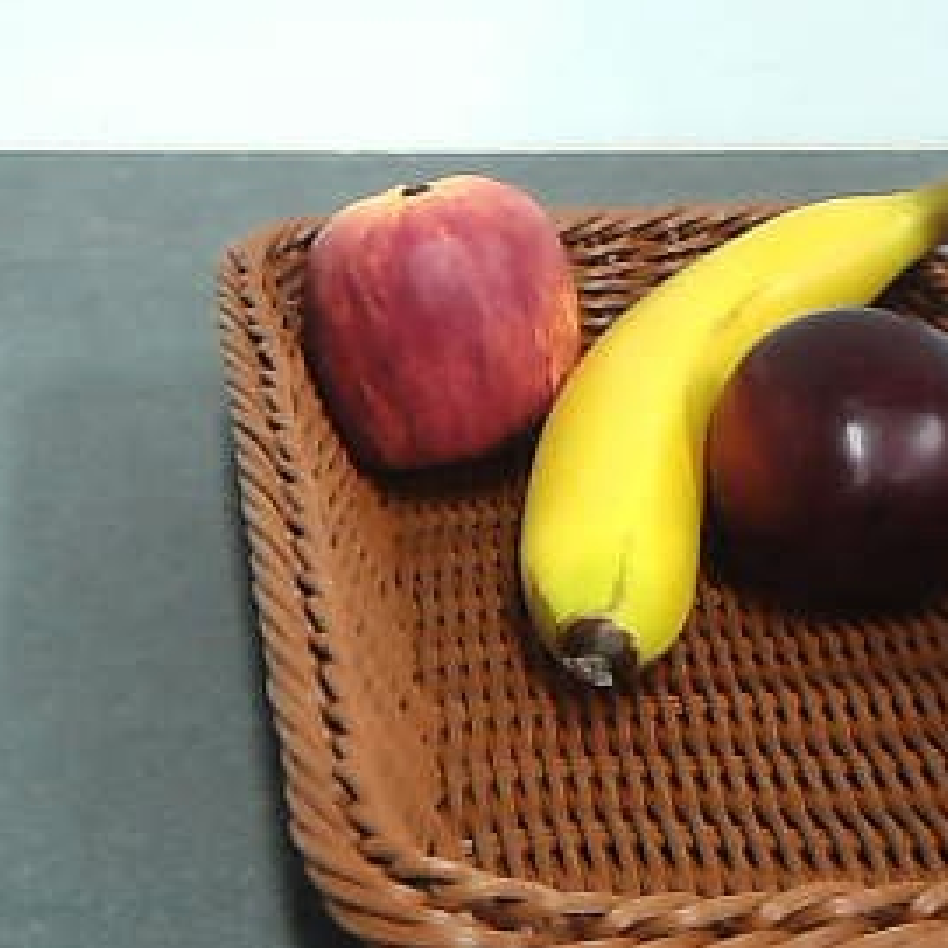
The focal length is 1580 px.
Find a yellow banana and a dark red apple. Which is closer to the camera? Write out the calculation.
Yellow banana: at (610, 512), depth ~ 33.7 cm
Dark red apple: at (439, 288), depth ~ 38.3 cm
Comparison: 33.7 < 38.3
Answer: yellow banana
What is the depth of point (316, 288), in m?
0.405
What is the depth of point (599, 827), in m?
0.309
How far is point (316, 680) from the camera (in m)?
0.262
